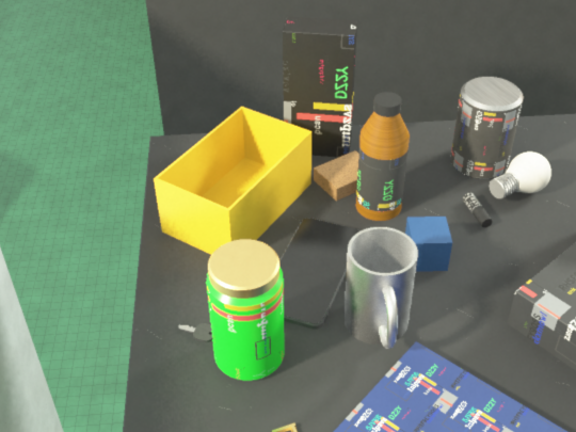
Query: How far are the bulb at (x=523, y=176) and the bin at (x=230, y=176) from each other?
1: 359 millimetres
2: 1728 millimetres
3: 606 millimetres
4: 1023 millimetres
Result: 1
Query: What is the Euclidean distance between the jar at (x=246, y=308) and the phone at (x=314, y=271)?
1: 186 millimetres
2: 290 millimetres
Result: 1
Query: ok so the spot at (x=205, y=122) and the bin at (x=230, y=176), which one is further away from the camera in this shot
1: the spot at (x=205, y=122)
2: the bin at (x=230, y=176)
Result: 1
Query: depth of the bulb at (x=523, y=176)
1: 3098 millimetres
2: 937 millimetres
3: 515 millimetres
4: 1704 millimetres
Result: 2
